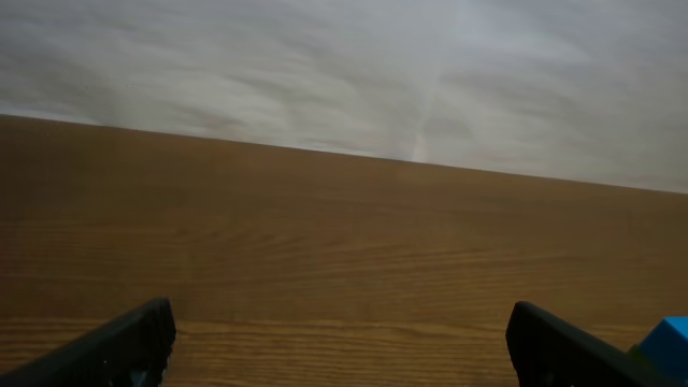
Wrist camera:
**Question:** So how far away from us is the blue cube seen at (669, 339) in this picture, in inches?
**Answer:** 8.6 inches, roughly.

**Question:** For the next grasp on the blue cube seen at (669, 339), shift left or shift right?
**Answer:** Right.

